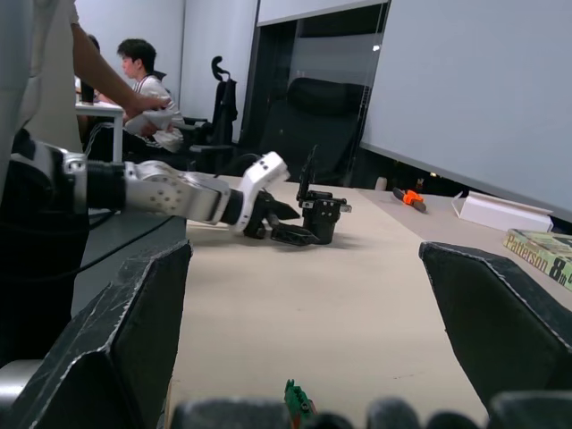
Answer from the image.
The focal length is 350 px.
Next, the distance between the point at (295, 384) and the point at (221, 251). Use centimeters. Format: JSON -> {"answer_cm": 21.7}
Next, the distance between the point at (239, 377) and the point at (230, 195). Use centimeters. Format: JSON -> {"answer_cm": 25.3}
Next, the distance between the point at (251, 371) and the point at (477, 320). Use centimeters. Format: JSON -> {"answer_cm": 21.0}
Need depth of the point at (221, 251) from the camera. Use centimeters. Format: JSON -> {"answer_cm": 43.0}
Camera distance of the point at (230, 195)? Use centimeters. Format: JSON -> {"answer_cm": 45.4}
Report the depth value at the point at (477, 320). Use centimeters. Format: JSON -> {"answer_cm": 7.8}
